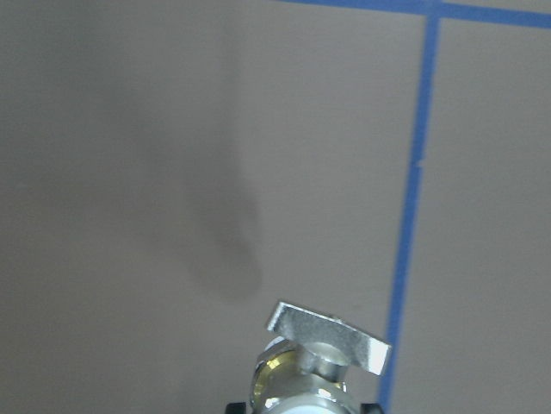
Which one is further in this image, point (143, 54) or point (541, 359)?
point (541, 359)

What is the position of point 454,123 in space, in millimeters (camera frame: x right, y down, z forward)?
(120, -57, 268)

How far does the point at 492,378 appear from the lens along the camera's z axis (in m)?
0.282

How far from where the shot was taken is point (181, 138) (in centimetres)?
26.0

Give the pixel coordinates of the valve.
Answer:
(318, 366)

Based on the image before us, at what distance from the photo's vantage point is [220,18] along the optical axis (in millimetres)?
258

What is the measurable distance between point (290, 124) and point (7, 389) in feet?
0.855

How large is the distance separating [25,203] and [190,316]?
130mm

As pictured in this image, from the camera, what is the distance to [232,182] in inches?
10.40

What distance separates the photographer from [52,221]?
26.1 centimetres

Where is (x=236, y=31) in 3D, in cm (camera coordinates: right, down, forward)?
(-2.5, -11.4, 25.8)

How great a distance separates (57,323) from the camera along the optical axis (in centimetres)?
26.6

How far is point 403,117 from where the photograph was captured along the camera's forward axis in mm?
266

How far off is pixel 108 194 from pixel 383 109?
0.622 ft

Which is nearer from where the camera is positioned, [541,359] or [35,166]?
[35,166]

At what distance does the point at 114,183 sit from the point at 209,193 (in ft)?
0.202

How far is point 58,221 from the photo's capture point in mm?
262
